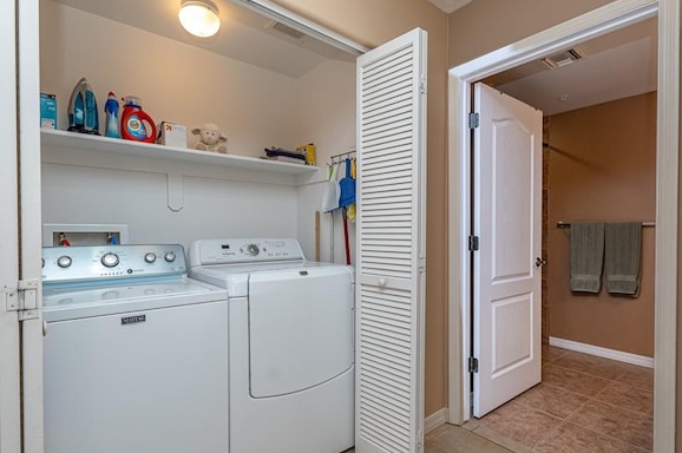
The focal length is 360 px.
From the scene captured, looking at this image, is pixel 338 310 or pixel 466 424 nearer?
pixel 338 310

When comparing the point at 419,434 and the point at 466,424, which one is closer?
the point at 419,434

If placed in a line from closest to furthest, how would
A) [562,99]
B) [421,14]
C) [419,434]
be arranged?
[419,434] → [421,14] → [562,99]

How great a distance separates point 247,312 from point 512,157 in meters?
2.07

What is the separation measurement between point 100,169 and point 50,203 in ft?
0.99

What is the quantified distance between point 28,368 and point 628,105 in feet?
14.7

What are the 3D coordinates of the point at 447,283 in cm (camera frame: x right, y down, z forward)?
(67, 36, 228)

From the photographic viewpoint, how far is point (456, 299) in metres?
2.23

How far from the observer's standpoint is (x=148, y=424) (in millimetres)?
1310

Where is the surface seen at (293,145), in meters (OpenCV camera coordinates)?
(-0.38, -0.64, 2.89)

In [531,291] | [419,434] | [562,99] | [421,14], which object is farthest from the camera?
[562,99]

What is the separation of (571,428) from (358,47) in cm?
254

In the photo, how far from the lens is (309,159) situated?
2636mm

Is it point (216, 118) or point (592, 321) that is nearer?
point (216, 118)

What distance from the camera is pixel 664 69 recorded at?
1.45 meters

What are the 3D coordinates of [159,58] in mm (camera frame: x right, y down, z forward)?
(-1143, -1059, 2280)

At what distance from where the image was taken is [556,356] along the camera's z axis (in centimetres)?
346

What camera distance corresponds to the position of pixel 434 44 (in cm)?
223

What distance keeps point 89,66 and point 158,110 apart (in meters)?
0.40

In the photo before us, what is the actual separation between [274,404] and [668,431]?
1.60 m

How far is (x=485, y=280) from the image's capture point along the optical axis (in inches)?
90.9

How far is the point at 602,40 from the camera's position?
7.51 feet

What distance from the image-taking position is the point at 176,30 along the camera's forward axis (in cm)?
224
